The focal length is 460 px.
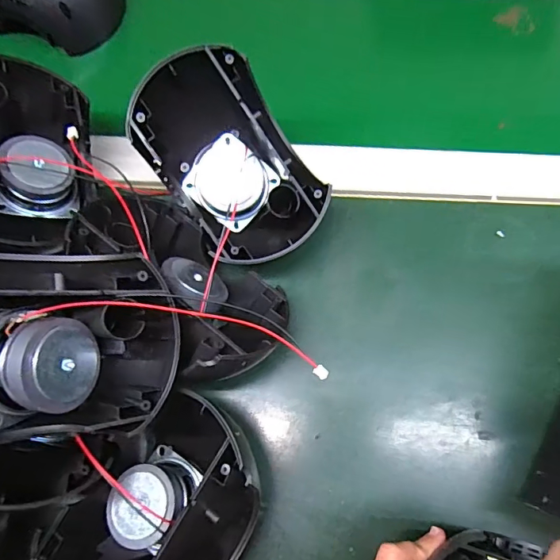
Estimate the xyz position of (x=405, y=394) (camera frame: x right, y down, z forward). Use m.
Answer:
(0.089, 0.081, 0.310)

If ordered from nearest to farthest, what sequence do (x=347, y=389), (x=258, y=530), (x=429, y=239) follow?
(x=258, y=530), (x=347, y=389), (x=429, y=239)

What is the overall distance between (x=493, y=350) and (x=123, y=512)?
0.851ft

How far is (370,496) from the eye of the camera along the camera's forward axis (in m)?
0.290

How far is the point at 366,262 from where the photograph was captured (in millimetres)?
346

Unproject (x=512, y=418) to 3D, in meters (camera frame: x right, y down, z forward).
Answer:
(0.162, 0.096, 0.296)

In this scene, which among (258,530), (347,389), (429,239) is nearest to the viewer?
(258,530)

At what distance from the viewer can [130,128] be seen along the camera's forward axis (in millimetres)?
298

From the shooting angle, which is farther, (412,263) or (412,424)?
(412,263)

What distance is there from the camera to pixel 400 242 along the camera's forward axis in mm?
350

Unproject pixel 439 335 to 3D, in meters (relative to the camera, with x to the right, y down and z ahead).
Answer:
(0.117, 0.041, 0.320)

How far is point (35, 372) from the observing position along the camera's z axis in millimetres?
208

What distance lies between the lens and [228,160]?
45.2 cm

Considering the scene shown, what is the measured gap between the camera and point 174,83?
304mm

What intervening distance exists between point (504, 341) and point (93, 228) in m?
0.276

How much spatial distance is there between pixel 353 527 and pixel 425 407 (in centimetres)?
9.3

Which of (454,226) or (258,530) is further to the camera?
(454,226)

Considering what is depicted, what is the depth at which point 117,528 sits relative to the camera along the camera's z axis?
0.253 m

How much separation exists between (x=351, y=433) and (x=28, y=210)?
0.269 metres

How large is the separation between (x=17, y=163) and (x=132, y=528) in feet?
0.780

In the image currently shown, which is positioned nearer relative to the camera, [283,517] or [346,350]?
[283,517]

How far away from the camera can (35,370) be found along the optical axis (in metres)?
0.207

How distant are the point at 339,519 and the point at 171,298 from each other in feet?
0.585
